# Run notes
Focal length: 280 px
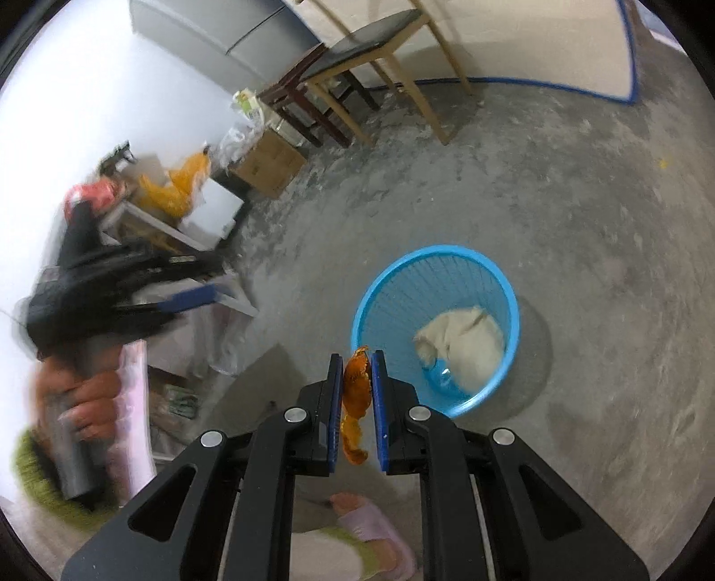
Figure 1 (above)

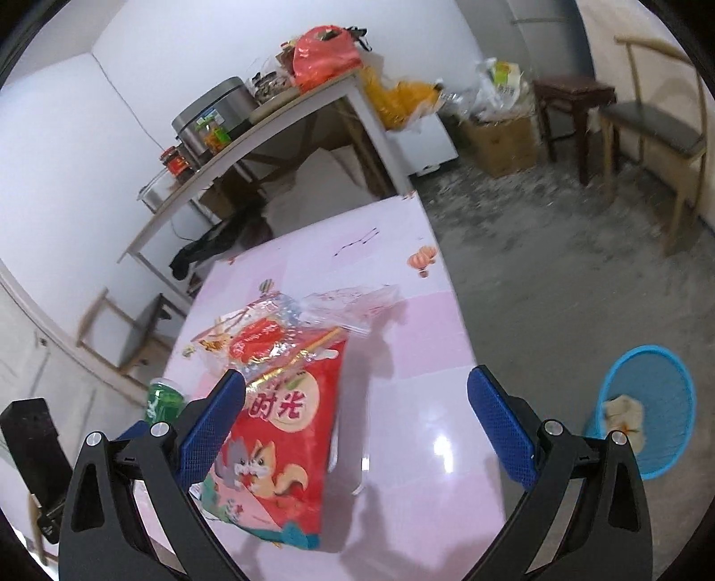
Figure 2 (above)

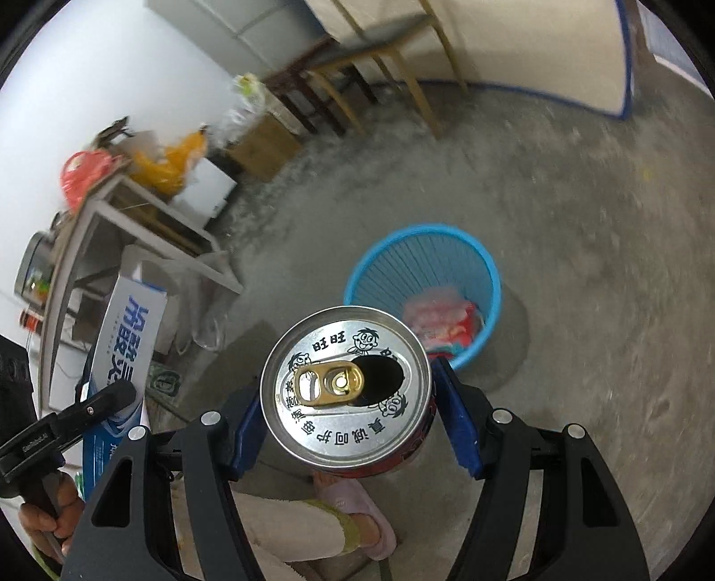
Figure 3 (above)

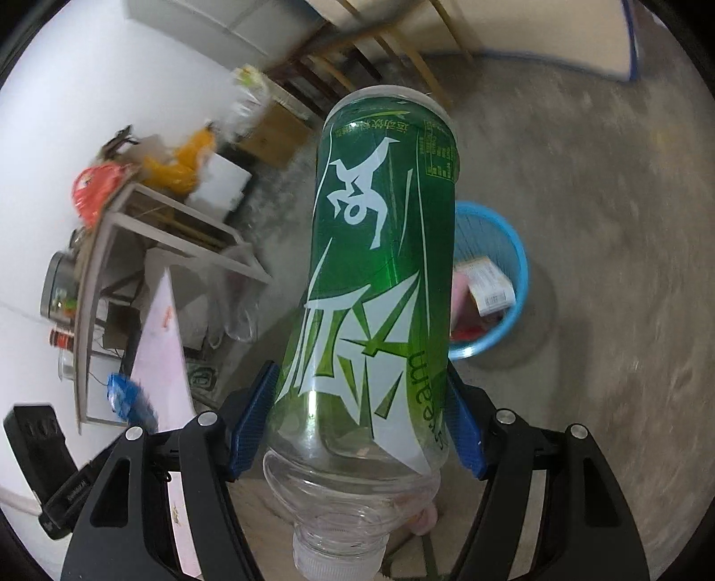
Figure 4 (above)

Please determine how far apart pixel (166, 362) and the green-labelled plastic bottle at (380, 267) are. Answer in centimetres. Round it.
around 43 centimetres

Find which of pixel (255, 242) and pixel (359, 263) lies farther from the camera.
pixel (255, 242)

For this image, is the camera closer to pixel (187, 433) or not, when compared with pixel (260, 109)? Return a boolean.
true

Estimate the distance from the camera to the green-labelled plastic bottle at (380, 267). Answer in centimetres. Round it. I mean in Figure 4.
around 8 centimetres

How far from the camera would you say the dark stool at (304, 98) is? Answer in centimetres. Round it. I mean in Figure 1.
around 89 centimetres

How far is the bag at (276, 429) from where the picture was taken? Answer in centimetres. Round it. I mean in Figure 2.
around 19 centimetres

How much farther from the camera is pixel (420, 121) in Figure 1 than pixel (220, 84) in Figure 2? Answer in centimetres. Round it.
31 centimetres

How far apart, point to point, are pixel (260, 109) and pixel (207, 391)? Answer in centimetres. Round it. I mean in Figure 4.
around 146 centimetres

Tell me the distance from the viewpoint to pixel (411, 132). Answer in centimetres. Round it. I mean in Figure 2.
around 129 centimetres

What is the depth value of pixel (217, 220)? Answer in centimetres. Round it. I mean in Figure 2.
around 158 centimetres

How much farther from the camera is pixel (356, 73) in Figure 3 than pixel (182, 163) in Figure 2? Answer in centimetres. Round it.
31 centimetres

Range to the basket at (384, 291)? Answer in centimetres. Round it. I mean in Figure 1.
around 44 centimetres

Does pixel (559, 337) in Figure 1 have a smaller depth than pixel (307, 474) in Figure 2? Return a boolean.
false

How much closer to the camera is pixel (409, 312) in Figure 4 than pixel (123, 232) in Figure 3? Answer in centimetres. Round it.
118 centimetres

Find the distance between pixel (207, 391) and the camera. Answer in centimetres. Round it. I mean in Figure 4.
around 120 centimetres

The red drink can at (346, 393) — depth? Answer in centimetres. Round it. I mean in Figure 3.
around 8 centimetres

